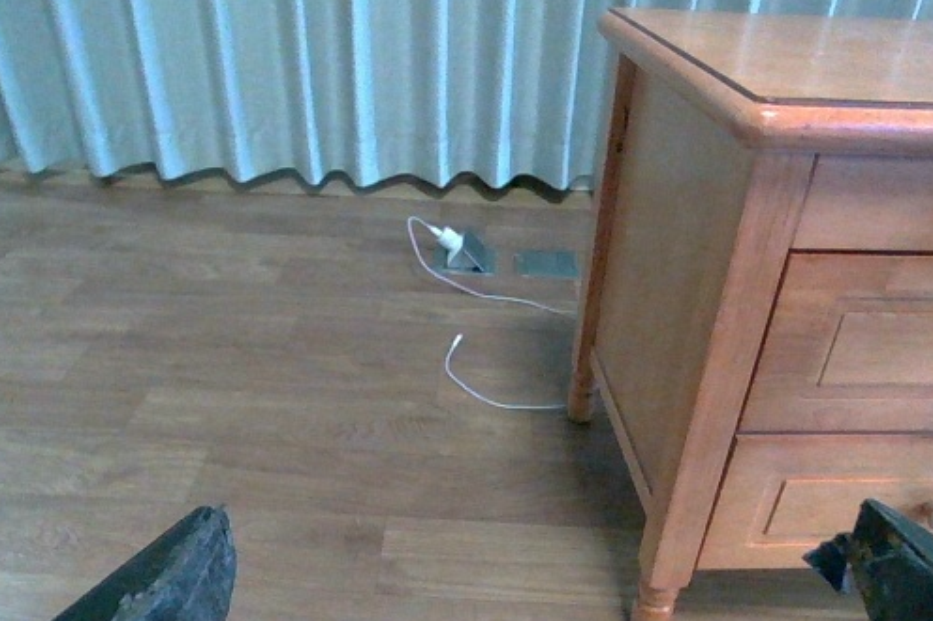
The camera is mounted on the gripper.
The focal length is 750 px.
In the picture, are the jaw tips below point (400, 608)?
no
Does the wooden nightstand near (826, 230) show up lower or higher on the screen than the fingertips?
higher
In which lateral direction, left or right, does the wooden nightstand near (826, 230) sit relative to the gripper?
right
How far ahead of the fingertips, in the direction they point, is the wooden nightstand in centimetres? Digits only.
37.5
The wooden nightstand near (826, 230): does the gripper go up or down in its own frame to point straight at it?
down
